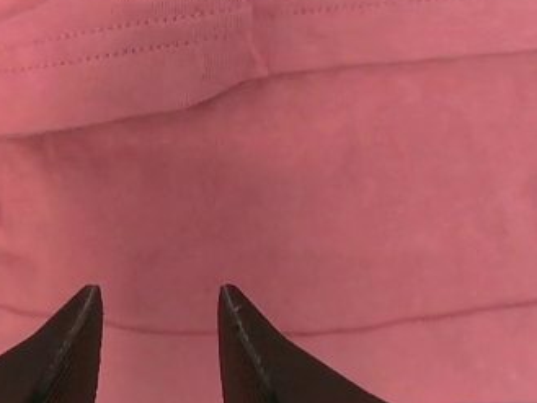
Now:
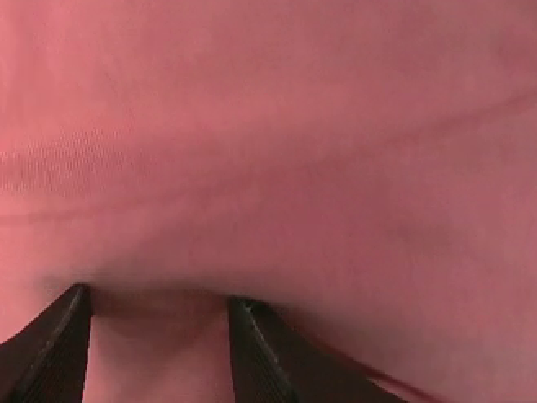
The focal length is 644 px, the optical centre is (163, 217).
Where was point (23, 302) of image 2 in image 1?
hidden
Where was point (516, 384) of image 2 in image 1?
out of view
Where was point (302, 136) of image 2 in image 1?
[362, 259]
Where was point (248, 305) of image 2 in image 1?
on the gripper
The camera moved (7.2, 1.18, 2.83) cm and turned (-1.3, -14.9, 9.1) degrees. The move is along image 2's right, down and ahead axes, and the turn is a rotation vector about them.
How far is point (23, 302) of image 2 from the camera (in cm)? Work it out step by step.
In image 1: hidden, so can't triangulate
Depth ≈ 16.4 cm
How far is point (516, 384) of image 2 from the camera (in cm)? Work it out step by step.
In image 1: out of view, so can't triangulate
Depth ≈ 12.9 cm
